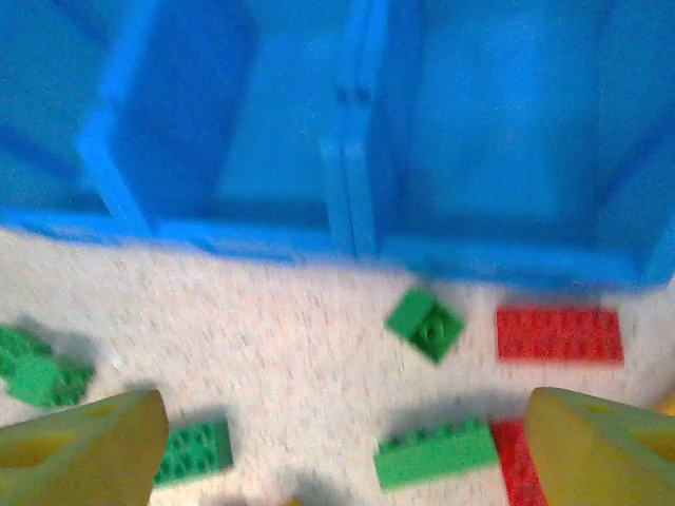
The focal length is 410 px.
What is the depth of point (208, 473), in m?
0.26
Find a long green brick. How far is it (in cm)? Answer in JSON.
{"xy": [435, 455], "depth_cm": 21.9}
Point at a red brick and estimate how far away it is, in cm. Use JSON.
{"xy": [559, 334], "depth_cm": 23.2}
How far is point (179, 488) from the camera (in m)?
0.28
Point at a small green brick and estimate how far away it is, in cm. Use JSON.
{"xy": [424, 323], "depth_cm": 24.9}
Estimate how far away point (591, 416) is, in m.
0.07
